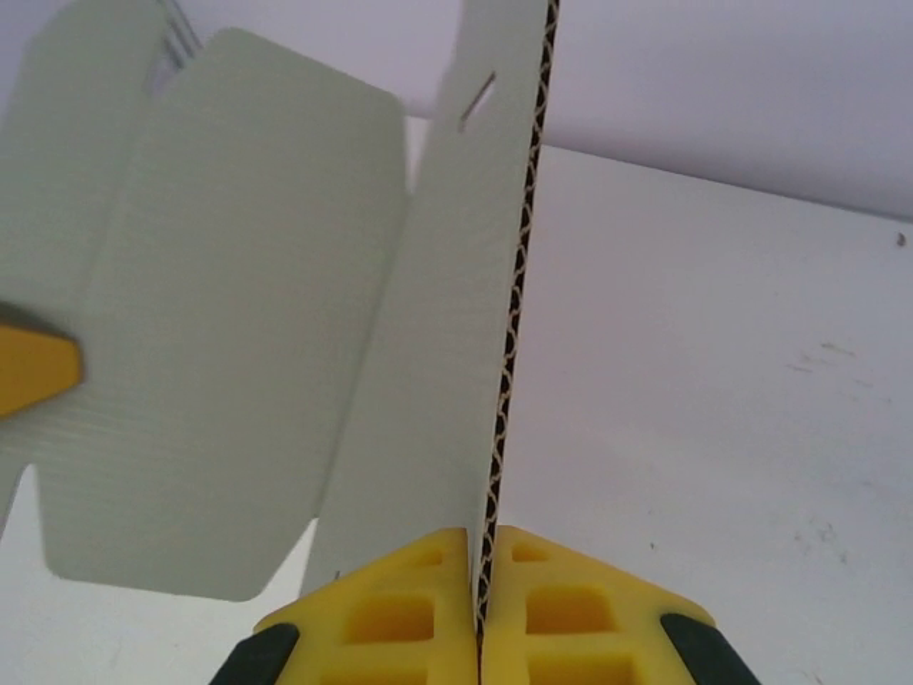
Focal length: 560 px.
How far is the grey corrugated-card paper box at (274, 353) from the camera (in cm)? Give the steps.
Actual span ~ 19.5 cm
Opposite edges: (272, 572), (278, 48)
Span in pixels = sqrt((278 - 272)**2 + (572 - 48)**2) = 524 px
Depth = focal length * actual span / span in pixels = 560 * 19.5 / 524 = 20.8 cm
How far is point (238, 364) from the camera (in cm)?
20.3
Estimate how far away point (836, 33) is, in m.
0.373
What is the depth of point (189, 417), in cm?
19.9
